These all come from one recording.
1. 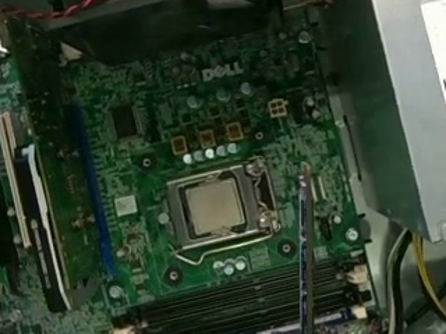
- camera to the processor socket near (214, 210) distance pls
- 0.356 meters
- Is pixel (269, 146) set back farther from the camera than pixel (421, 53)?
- yes
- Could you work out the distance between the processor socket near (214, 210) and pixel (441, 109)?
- 0.178 meters
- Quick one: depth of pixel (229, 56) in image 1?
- 0.359 meters
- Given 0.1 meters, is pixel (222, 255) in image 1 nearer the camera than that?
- no
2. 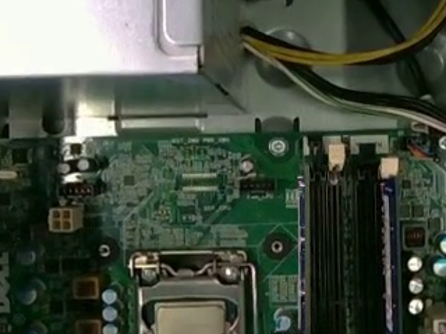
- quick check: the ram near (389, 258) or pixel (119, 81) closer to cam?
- pixel (119, 81)
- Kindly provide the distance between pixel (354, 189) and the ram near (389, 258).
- 0.031 meters
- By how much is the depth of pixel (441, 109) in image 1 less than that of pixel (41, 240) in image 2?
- 0.036 meters
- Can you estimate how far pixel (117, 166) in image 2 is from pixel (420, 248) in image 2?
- 0.134 meters
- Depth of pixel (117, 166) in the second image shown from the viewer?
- 0.246 meters
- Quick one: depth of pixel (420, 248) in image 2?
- 0.228 meters
